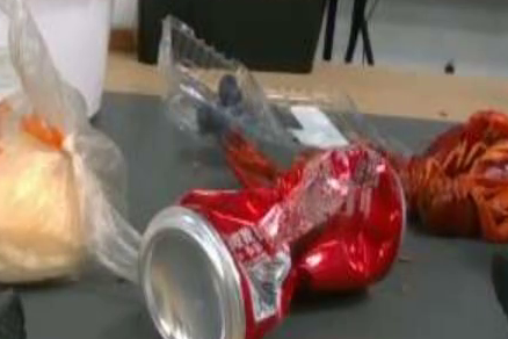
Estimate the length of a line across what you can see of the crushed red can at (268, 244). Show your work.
Physical size ≈ 13.3 cm
Edges: (151, 314), (395, 170)
Apparent size = √((395 - 151)² + (314 - 170)²) = 283 px
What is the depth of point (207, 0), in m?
0.67
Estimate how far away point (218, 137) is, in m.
0.40
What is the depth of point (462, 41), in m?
2.76
